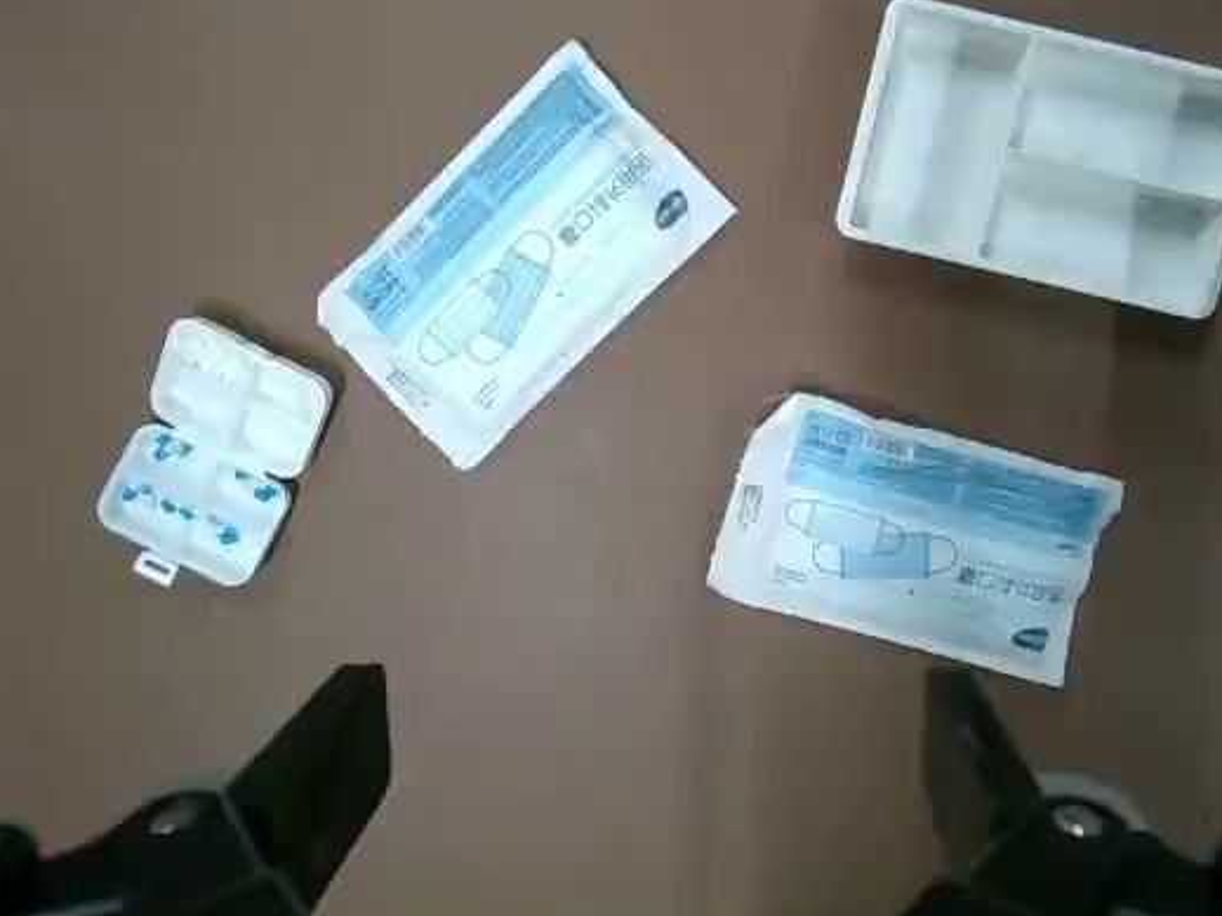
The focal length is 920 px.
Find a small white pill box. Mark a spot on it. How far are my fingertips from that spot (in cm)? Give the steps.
Where the fingertips would meet: pixel (662, 681), depth ≈ 15.6 cm
Small white pill box: pixel (196, 490), depth ≈ 60.2 cm
Forward = object depth - fingertip depth = 60.2 - 15.6 = 44.6 cm
Right of the fingertips ≈ -33.2 cm
Down from the fingertips ≈ 2.0 cm
Distance = sqrt(forward^2 + right^2 + down^2) = sqrt(44.6^2 + (-33.2)^2 + 2.0^2) = 55.6 cm
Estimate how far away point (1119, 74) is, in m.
0.556
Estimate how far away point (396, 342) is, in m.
0.591
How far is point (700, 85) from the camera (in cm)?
57.0
